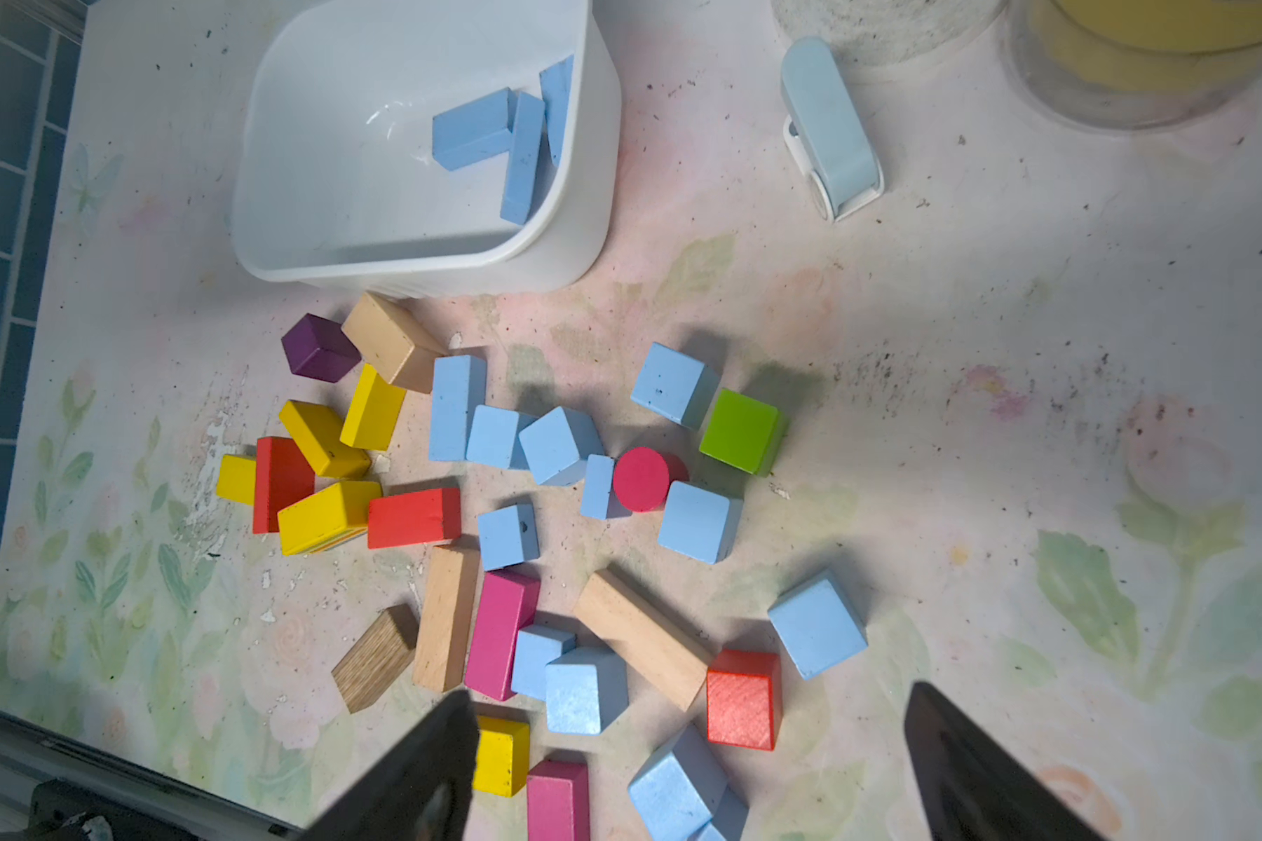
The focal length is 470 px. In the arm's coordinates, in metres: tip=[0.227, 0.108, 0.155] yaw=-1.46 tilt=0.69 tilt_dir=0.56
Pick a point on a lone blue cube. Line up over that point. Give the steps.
Lone blue cube: pixel (817, 624)
Spot straight below the gripper: (774, 602)
Offset right in the image ≈ 0.018 m
Offset up in the image ≈ -0.007 m
Image right, in the arm's axes = (cos(yaw), sin(yaw)) = (cos(-1.46), sin(-1.46)) = (0.111, -0.994)
Image up, in the arm's axes = (-sin(yaw), cos(yaw)) = (0.994, 0.111)
Move = offset right × image right + offset up × image up = 0.018 × (0.111, -0.994) + (-0.007) × (0.994, 0.111) = (-0.005, -0.019) m
New position = tip + move = (0.227, 0.108) + (-0.005, -0.019) = (0.222, 0.089) m
Length of the move = √((-0.005)² + (-0.019)²) = 0.01965 m
Lined up before the move (within 0.02 m)? 0.01965 < 0.02, so yes
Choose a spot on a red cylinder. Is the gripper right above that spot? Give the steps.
Red cylinder: pixel (646, 479)
Spot straight below the gripper: (774, 602)
Offset right in the image ≈ -0.060 m
Offset up in the image ≈ 0.050 m
Image right, in the arm's axes = (cos(yaw), sin(yaw)) = (cos(-1.46), sin(-1.46)) = (0.111, -0.994)
Image up, in the arm's axes = (-sin(yaw), cos(yaw)) = (0.994, 0.111)
Move = offset right × image right + offset up × image up = -0.060 × (0.111, -0.994) + 0.050 × (0.994, 0.111) = (0.043, 0.065) m
New position = tip + move = (0.227, 0.108) + (0.043, 0.065) = (0.270, 0.173) m
Length of the move = √(0.043² + 0.065²) = 0.078 m
Lined up (within 0.02 m)? 0.078 ≥ 0.02, so no
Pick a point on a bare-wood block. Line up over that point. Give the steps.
Bare-wood block: pixel (393, 342)
Spot straight below the gripper: (774, 602)
Offset right in the image ≈ -0.229 m
Offset up in the image ≈ 0.130 m
Image right, in the arm's axes = (cos(yaw), sin(yaw)) = (cos(-1.46), sin(-1.46)) = (0.111, -0.994)
Image up, in the arm's axes = (-sin(yaw), cos(yaw)) = (0.994, 0.111)
Move = offset right × image right + offset up × image up = -0.229 × (0.111, -0.994) + 0.130 × (0.994, 0.111) = (0.104, 0.242) m
New position = tip + move = (0.227, 0.108) + (0.104, 0.242) = (0.331, 0.350) m
Length of the move = √(0.104² + 0.242²) = 0.263 m
Lined up before the move (within 0.02 m)? 0.263 ≥ 0.02, so no
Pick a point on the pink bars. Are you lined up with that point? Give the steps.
Pink bars: pixel (498, 633)
Spot straight below the gripper: (774, 602)
Offset right in the image ≈ -0.154 m
Offset up in the image ≈ -0.028 m
Image right, in the arm's axes = (cos(yaw), sin(yaw)) = (cos(-1.46), sin(-1.46)) = (0.111, -0.994)
Image up, in the arm's axes = (-sin(yaw), cos(yaw)) = (0.994, 0.111)
Move = offset right × image right + offset up × image up = -0.154 × (0.111, -0.994) + (-0.028) × (0.994, 0.111) = (-0.045, 0.150) m
New position = tip + move = (0.227, 0.108) + (-0.045, 0.150) = (0.182, 0.258) m
Length of the move = √((-0.045)² + 0.150²) = 0.157 m
Lined up (within 0.02 m)? 0.157 ≥ 0.02, so no
